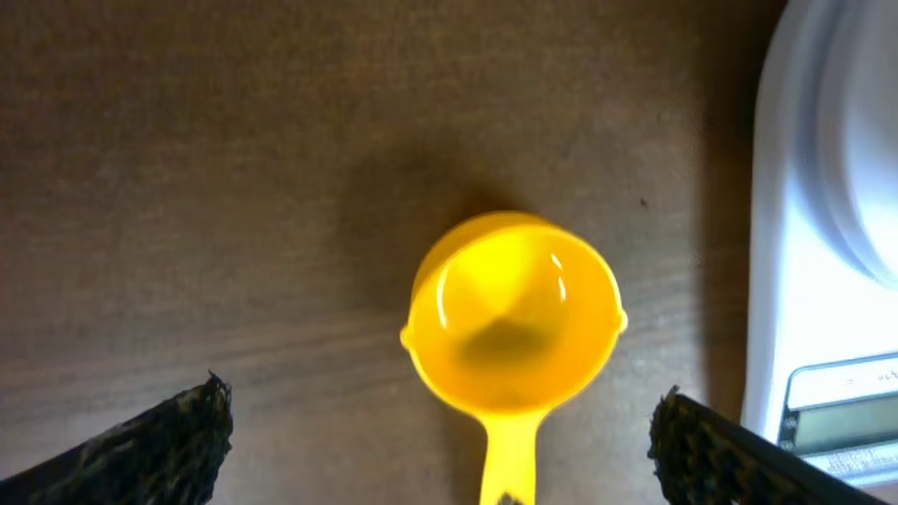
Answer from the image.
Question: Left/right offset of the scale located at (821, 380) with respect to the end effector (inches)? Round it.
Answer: right: 5

